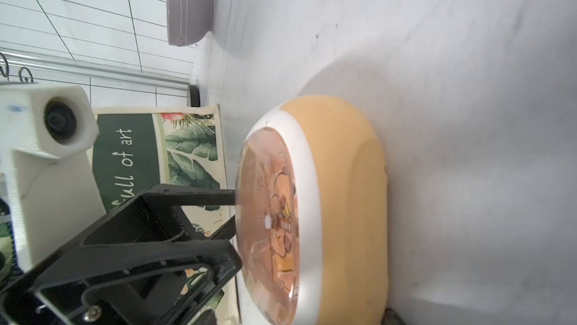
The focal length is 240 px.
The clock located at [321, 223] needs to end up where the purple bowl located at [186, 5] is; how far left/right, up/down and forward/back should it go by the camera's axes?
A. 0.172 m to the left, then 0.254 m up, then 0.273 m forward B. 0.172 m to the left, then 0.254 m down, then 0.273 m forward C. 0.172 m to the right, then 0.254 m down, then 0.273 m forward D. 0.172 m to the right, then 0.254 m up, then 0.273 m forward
A.
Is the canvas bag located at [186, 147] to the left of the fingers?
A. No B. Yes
B.
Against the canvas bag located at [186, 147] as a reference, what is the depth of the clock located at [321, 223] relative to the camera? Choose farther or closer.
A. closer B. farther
A.
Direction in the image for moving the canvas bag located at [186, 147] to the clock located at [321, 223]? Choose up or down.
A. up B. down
B.
